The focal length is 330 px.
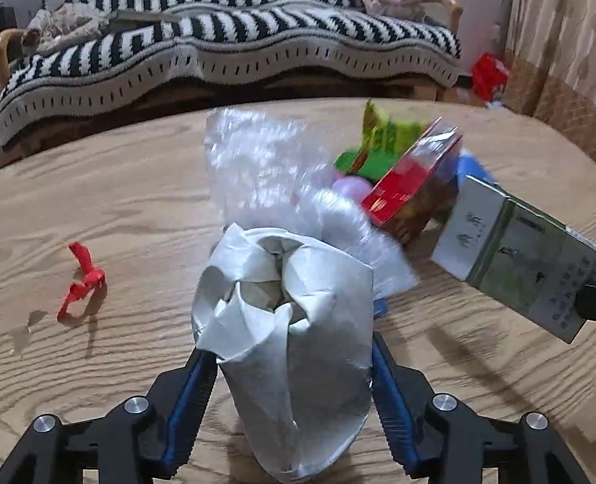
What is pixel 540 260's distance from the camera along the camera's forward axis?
0.461ft

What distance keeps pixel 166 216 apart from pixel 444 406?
9.80 inches

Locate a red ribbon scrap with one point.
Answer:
(80, 282)

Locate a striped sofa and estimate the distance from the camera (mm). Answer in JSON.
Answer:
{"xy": [233, 36], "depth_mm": 800}

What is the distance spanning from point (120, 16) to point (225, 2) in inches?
19.38

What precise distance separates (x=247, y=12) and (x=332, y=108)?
2.647ft

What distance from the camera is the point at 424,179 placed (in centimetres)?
20.1

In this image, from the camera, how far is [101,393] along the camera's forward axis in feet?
0.509

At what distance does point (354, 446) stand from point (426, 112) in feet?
1.529

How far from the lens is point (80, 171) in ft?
1.007

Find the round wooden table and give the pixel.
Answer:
(19,420)

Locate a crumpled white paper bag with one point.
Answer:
(286, 330)

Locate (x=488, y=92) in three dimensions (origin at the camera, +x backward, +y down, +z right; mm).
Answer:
(-1941, -1114, 1403)

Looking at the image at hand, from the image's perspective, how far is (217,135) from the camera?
221 mm

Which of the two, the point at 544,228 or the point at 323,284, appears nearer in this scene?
the point at 323,284

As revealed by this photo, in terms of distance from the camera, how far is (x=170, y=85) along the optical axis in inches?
31.93

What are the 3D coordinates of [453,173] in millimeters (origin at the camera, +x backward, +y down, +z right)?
(-236, -55, 123)

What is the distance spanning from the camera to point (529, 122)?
1.717ft

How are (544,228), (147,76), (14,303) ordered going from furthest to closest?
(147,76) → (14,303) → (544,228)

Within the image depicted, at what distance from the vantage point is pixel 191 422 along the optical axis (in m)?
0.075

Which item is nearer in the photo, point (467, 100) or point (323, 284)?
point (323, 284)
